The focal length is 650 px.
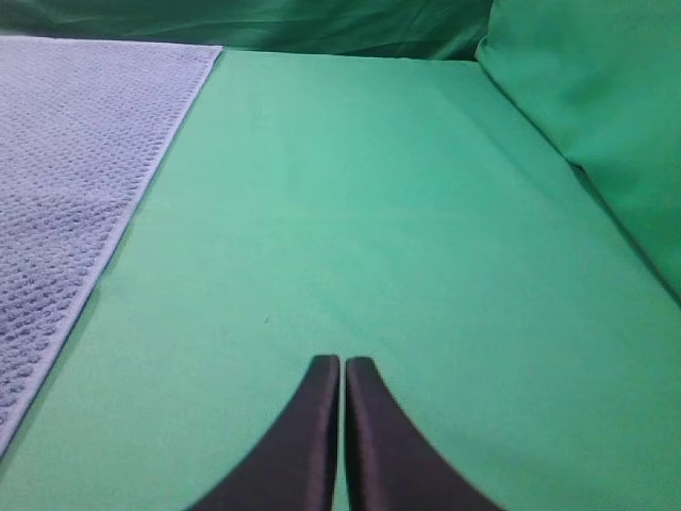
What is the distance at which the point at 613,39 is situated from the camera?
45.5cm

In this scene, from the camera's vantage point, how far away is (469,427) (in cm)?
29.5

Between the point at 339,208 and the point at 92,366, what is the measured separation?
0.663 ft

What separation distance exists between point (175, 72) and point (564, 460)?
1.518 ft

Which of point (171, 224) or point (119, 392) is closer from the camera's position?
point (119, 392)

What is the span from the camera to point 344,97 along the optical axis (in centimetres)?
58.3

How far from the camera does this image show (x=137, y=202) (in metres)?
0.420

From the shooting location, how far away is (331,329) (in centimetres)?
34.8

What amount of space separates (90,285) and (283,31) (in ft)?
1.512

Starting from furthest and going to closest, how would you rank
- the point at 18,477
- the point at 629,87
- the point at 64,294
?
1. the point at 629,87
2. the point at 64,294
3. the point at 18,477

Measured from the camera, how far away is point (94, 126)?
49.3 cm

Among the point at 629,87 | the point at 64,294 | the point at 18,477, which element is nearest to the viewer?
the point at 18,477

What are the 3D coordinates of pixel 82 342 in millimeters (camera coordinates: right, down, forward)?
(-120, 34, 318)

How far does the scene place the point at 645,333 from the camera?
35.5 cm

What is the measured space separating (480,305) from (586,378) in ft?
0.225

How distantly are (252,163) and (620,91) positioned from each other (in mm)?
262

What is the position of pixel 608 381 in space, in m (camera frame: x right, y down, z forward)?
(0.138, 0.054, 0.323)

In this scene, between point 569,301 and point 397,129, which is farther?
point 397,129

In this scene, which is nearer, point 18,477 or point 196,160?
point 18,477

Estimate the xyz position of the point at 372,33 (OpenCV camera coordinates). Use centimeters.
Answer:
(4.8, -26.3, 71.3)

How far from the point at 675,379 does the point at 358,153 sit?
276mm

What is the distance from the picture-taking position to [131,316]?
0.336 metres

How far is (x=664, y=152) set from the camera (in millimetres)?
400
